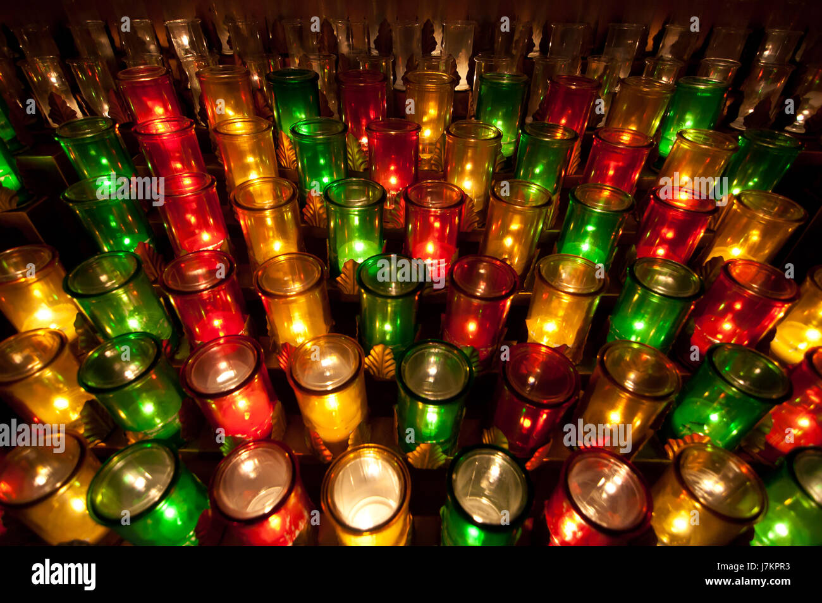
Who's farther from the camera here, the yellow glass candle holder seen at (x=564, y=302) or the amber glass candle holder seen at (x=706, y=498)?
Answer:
The yellow glass candle holder.
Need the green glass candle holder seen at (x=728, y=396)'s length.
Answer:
3.8 in.
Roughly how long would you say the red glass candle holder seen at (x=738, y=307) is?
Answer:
4.4 in.
